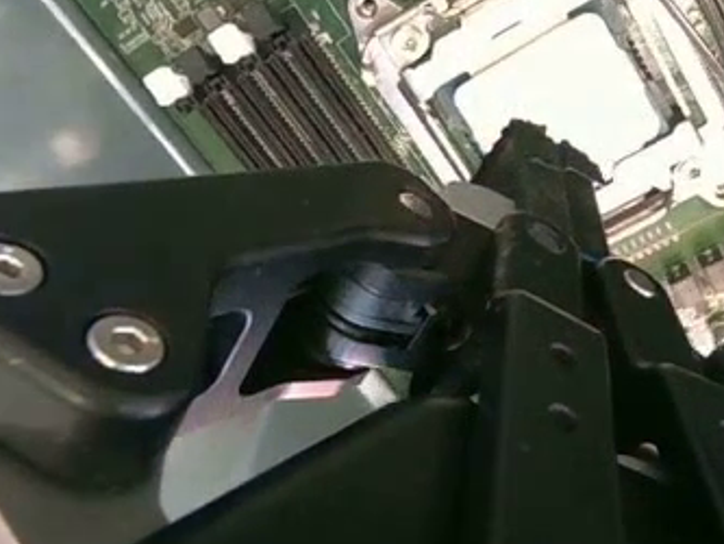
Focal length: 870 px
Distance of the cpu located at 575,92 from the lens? Roughly 211 mm from the viewpoint.
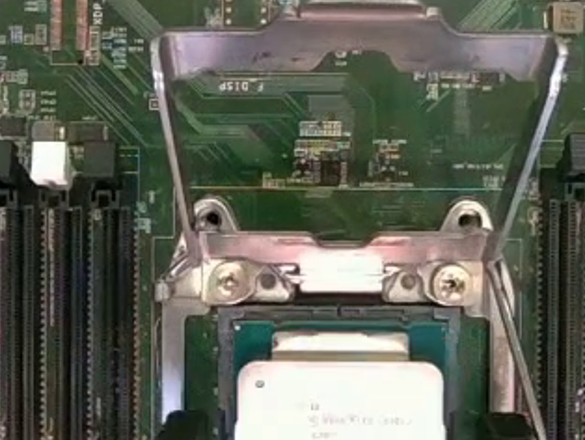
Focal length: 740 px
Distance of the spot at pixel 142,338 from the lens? Roughly 162 mm from the viewpoint.
